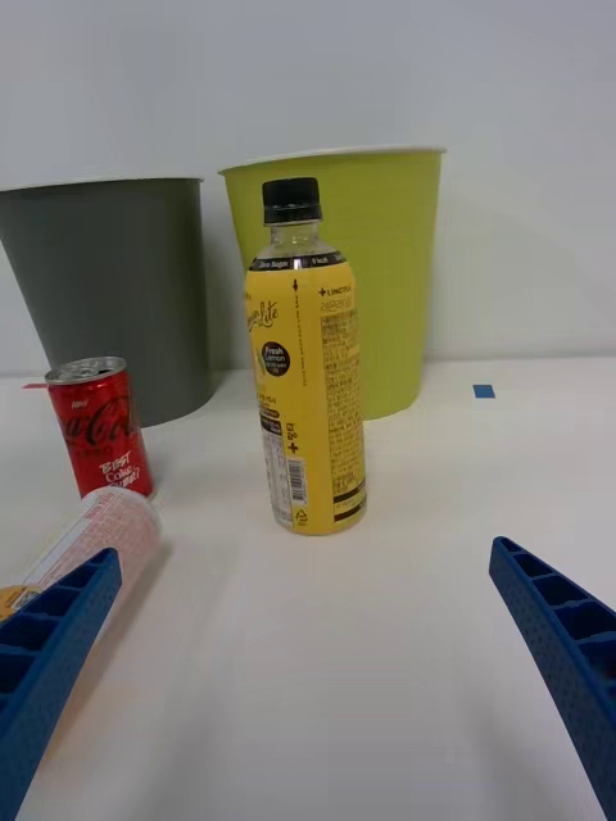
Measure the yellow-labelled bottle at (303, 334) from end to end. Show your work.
Actual size ≈ 20.7 cm
Opposite edges: (292, 178), (317, 534)
Size in the image = √((317 − 292)² + (534 − 178)²) = 357 px
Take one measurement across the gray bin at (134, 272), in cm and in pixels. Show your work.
Actual size ≈ 16.6 cm
Opposite edges: (29, 309), (204, 298)
Size in the image = √((204 − 29)² + (309 − 298)²) = 175 px
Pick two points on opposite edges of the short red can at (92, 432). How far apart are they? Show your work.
Actual size ≈ 4.7 cm
Opposite edges: (65, 439), (136, 423)
Size in the image = √((136 − 65)² + (439 − 423)²) = 73 px
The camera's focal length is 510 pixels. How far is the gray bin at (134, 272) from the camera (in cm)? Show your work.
Distance = focal length × actual size ÷ size in the image = 510 × 16.6 ÷ 175 = 48.4 cm
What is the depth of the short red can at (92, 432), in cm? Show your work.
Distance = focal length × actual size ÷ size in the image = 510 × 4.7 ÷ 73 = 32.8 cm
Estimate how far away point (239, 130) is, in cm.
53.3
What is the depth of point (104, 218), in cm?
41.9
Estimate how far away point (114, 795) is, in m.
0.188
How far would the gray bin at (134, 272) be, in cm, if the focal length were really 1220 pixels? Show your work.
Distance = focal length × actual size ÷ size in the image = 1220 × 16.6 ÷ 175 = 115.7 cm
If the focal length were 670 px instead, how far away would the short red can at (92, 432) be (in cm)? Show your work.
Distance = focal length × actual size ÷ size in the image = 670 × 4.7 ÷ 73 = 43.1 cm
